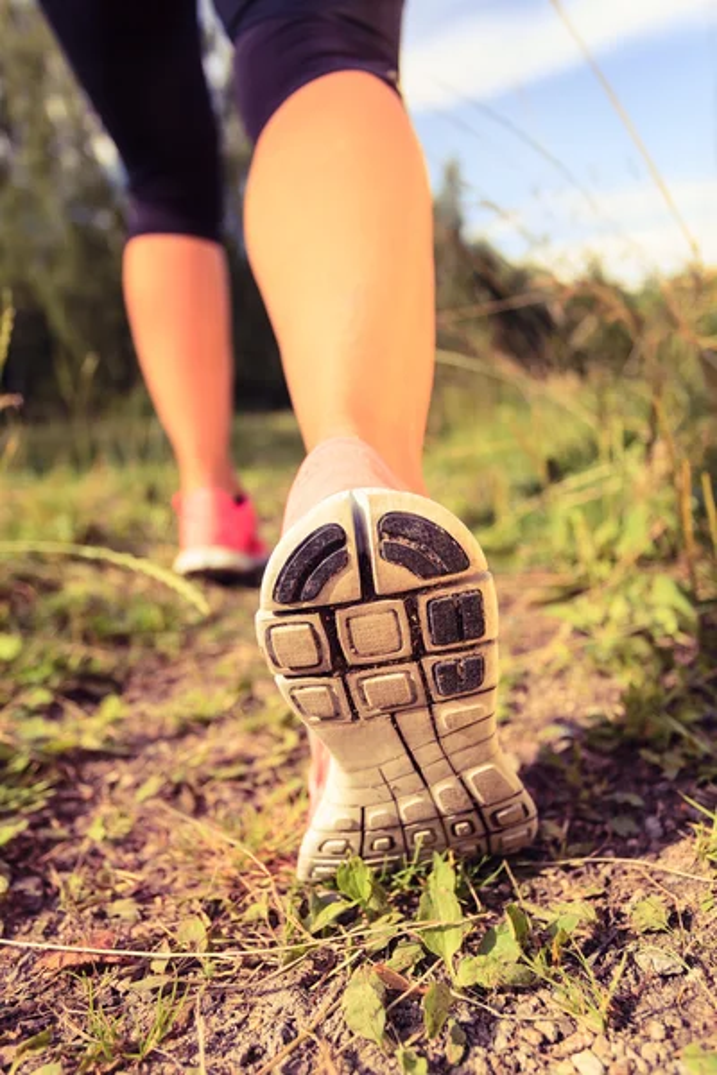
Let's figure out how wide the pink running shoe at (x=219, y=536) is. No need to be exact. Answer: roughly 0.1 m
